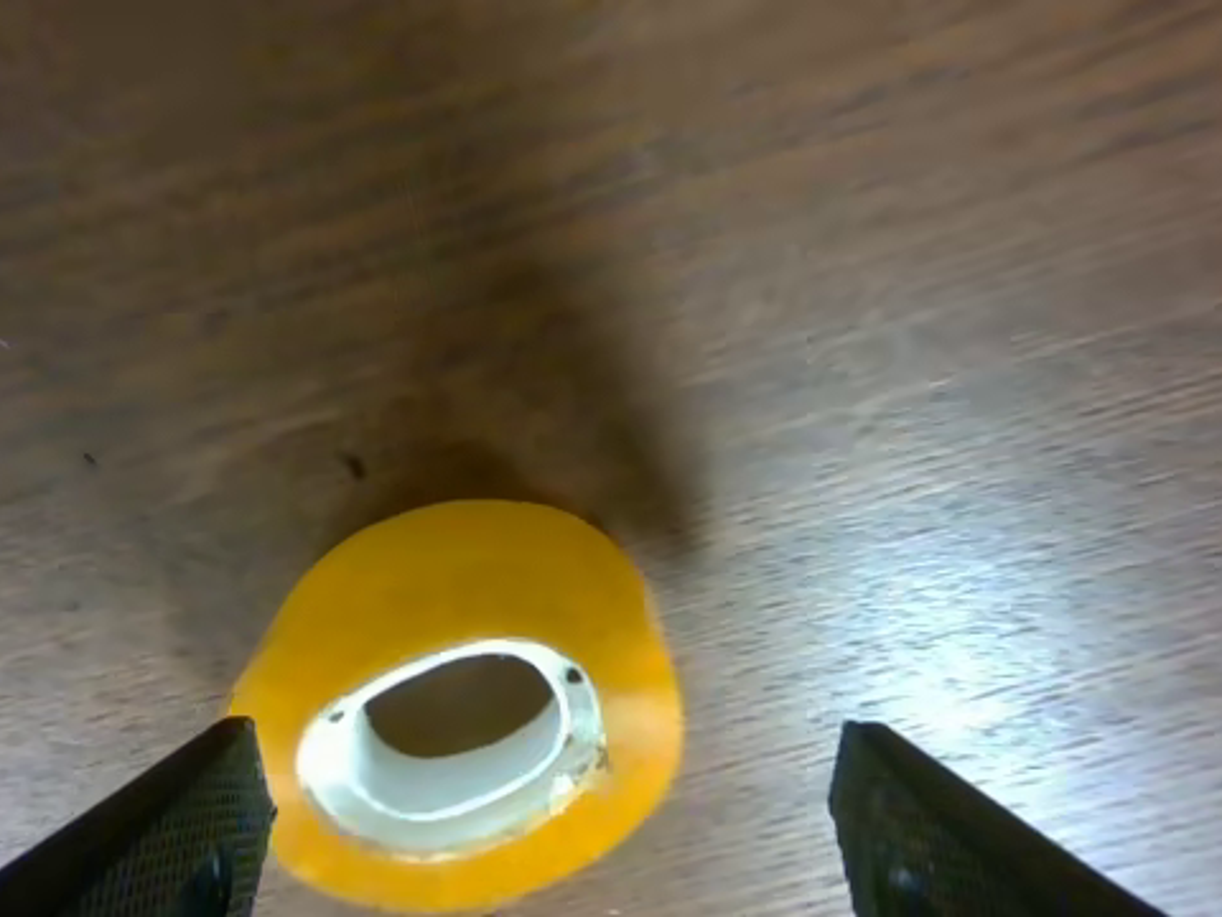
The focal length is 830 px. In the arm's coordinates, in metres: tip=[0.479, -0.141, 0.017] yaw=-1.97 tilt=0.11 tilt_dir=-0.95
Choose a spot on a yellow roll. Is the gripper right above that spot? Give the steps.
Yellow roll: at (462, 706)
Where the gripper would land: (549, 711)
Offset right in the image ≈ -0.012 m
Offset up in the image ≈ -0.010 m
Image right, in the arm's axes = (cos(yaw), sin(yaw)) = (cos(-1.97), sin(-1.97)) = (-0.389, -0.921)
Image up, in the arm's axes = (-sin(yaw), cos(yaw)) = (0.921, -0.389)
Move = offset right · image right + offset up · image up = -0.012 · (-0.389, -0.921) + (-0.010) · (0.921, -0.389) = (-0.005, 0.015) m
Goal = tip + move = (0.479, -0.141) + (-0.005, 0.015) = (0.474, -0.126) m
Distance to move = √((-0.005)² + 0.015²) = 0.016 m
Lined up (within 0.02 m)? 0.016 < 0.02, so yes
